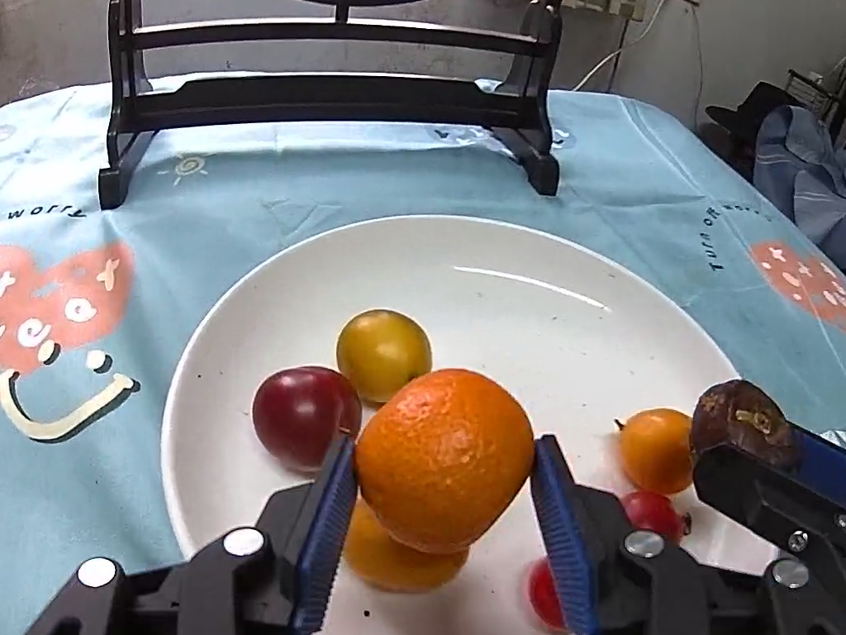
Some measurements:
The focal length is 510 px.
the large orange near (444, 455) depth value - 0.104 m
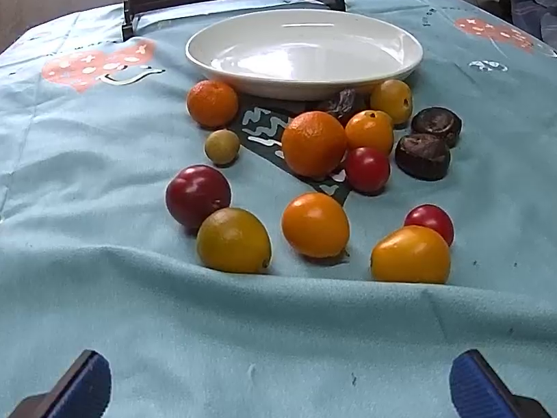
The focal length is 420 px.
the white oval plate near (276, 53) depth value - 0.459 m
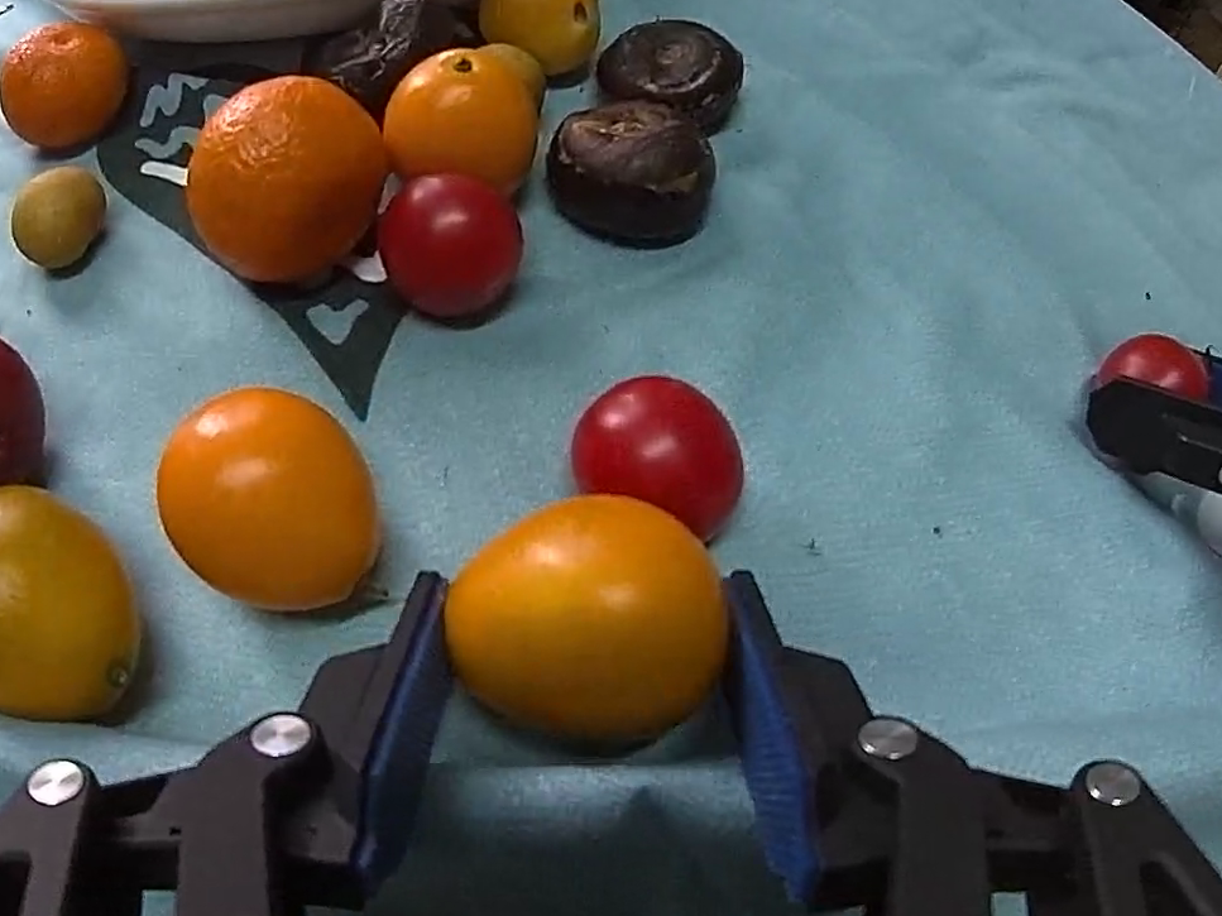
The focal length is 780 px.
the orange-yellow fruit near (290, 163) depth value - 0.145 m
